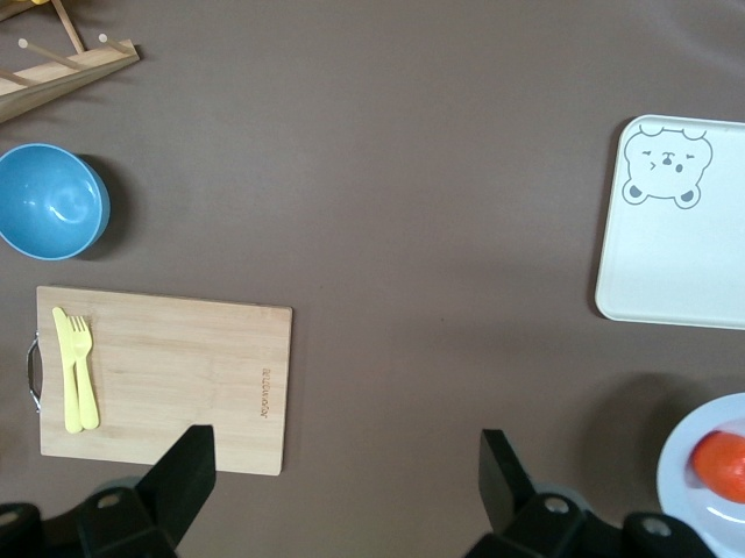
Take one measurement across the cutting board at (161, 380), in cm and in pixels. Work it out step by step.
Actual span ≈ 32.3 cm
Opposite edges: (43, 370), (285, 392)
Span in the image = sqrt((285 - 43)^2 + (392 - 370)^2) = 243 px
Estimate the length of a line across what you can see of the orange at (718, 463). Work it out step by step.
Actual span ≈ 7.8 cm
Opposite edges: (718, 431), (718, 493)
Span in the image = 493 - 431 = 62 px
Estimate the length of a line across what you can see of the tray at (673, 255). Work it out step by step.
Actual span ≈ 27.0 cm
Opposite edges: (669, 324), (683, 118)
Span in the image = sqrt((683 - 669)^2 + (324 - 118)^2) = 206 px
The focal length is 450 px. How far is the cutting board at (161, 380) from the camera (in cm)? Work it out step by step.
Distance = focal length * actual span / span in the image = 450 * 32.3 / 243 = 59.8 cm
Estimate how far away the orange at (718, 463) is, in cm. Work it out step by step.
Distance = focal length * actual span / span in the image = 450 * 7.8 / 62 = 56.6 cm
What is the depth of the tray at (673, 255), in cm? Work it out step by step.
Distance = focal length * actual span / span in the image = 450 * 27.0 / 206 = 59.0 cm
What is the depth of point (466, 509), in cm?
65.1
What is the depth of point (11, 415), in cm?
61.5
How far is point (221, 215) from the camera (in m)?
0.582
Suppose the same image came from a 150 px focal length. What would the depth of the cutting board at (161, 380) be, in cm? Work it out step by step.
Distance = focal length * actual span / span in the image = 150 * 32.3 / 243 = 19.9 cm
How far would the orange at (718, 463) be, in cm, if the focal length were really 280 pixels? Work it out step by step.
Distance = focal length * actual span / span in the image = 280 * 7.8 / 62 = 35.2 cm
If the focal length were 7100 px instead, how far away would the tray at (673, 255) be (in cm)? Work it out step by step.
Distance = focal length * actual span / span in the image = 7100 * 27.0 / 206 = 930.6 cm
